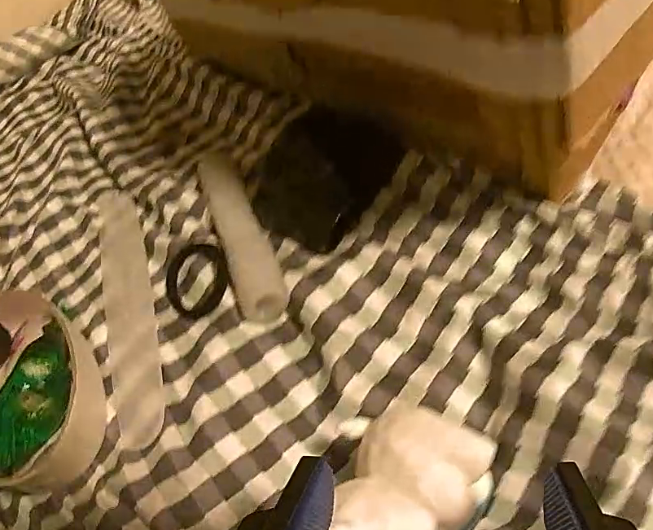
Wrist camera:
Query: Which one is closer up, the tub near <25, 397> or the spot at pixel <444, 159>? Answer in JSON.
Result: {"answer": "tub near <25, 397>"}
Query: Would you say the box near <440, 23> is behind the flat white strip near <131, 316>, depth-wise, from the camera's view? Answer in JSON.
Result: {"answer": false}
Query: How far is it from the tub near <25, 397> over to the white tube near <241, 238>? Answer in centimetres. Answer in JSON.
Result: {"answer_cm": 12}
